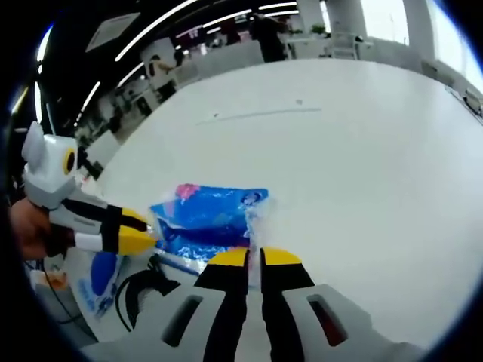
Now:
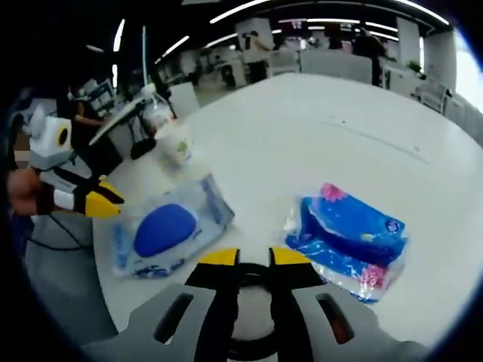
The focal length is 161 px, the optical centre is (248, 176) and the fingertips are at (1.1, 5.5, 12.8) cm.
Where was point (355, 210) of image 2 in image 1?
[208, 198]
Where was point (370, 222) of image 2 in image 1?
[224, 204]
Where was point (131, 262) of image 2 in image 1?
[95, 302]
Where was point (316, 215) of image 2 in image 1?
[163, 217]
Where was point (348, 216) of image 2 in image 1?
[201, 206]
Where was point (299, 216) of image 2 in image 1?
[157, 223]
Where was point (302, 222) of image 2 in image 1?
[161, 227]
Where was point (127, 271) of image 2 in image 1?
[95, 310]
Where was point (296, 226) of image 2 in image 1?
[159, 232]
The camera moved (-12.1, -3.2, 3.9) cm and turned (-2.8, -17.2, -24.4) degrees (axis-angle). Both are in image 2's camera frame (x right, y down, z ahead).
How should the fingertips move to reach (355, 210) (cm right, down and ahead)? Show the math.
Match in image 1: (208, 198)
Lens distortion: too large to triangulate
Depth by eye ~ 15.6 cm
Right of the camera ~ 12.5 cm
Down from the camera ~ 3.9 cm
From the fingertips = (right, down, depth) - fingertips = (12.5, 3.9, 15.6) - (1.1, 5.5, 12.8) = (11.4, -1.6, 2.8) cm
Between the fingers? no
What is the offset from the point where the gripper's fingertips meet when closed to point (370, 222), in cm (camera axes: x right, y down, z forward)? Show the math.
Match in image 1: (224, 204)
Lens distortion: too large to triangulate
Depth by eye ~ 13.9 cm
Right of the camera ~ 13.9 cm
Down from the camera ~ 5.3 cm
From the fingertips = (right, down, depth) - fingertips = (13.9, 5.3, 13.9) - (1.1, 5.5, 12.8) = (12.8, -0.2, 1.1) cm
Between the fingers? no
